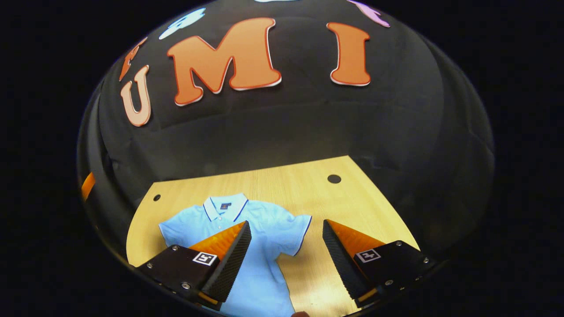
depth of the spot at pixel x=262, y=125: 17.4 in
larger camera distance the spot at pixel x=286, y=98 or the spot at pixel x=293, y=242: the spot at pixel x=286, y=98
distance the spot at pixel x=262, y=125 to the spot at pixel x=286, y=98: 4.9 in
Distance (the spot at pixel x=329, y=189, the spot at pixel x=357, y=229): 7.8 in
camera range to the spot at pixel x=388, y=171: 21.4 in
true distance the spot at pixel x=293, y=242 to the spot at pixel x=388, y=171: 22.5 in
